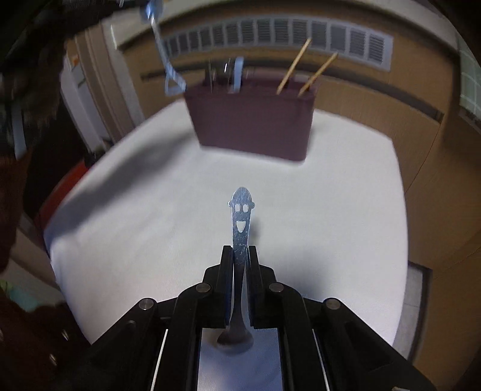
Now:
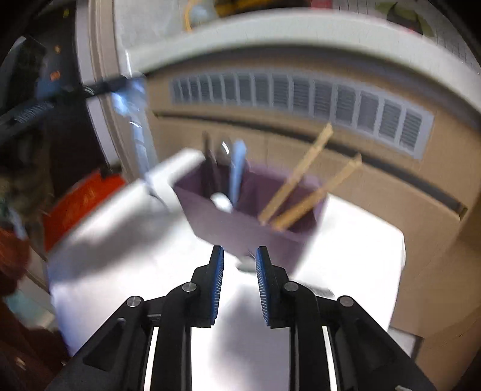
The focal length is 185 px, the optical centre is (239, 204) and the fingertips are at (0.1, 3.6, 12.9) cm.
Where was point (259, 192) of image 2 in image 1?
[260, 87]
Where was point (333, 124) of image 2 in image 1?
[310, 48]
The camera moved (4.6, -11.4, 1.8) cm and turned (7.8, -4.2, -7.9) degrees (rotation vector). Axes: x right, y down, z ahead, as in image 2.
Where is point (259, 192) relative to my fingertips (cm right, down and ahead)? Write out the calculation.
In image 1: (260, 87)
Lens distortion: too large to triangulate
Depth by eye ≈ 26.7 cm
Right of the camera = (x - centre x) * depth / focal length = (259 - 239) * 26.7 / 185 = 2.9 cm
Down from the camera = (y - centre y) * depth / focal length = (192 - 204) * 26.7 / 185 = -1.7 cm
From the fingertips = (right, down, depth) - fingertips = (2.9, -1.7, 26.7) - (0.1, 3.6, 12.9) = (2.8, -5.3, 13.8) cm
Between the fingers? no
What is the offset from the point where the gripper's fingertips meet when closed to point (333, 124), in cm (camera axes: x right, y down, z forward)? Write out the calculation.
In image 1: (310, 48)
Lens distortion: too large to triangulate
Depth by eye ≈ 26.4 cm
Right of the camera ≈ 15.9 cm
Down from the camera ≈ -13.4 cm
From the fingertips = (right, down, depth) - fingertips = (15.9, -13.4, 26.4) - (0.1, 3.6, 12.9) = (15.8, -17.0, 13.5) cm
Between the fingers? no
